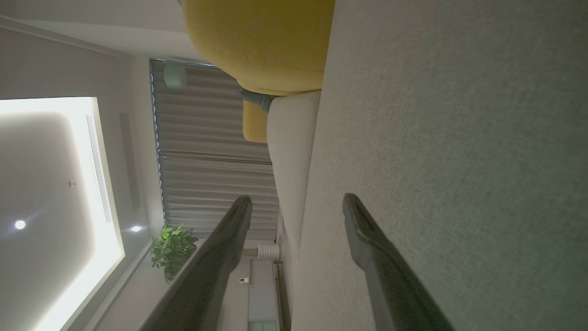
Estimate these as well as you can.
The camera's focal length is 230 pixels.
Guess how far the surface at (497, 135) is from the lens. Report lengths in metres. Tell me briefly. Roughly 0.10 meters from the viewpoint.
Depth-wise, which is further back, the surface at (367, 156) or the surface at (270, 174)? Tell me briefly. The surface at (270, 174), by depth.
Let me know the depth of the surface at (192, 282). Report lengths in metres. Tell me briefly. I'd say 0.06 meters.
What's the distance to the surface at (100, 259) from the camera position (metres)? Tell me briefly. Maybe 3.09 meters.
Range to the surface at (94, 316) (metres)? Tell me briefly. It's roughly 2.67 meters from the lens.
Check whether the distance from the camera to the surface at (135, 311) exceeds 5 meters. No.
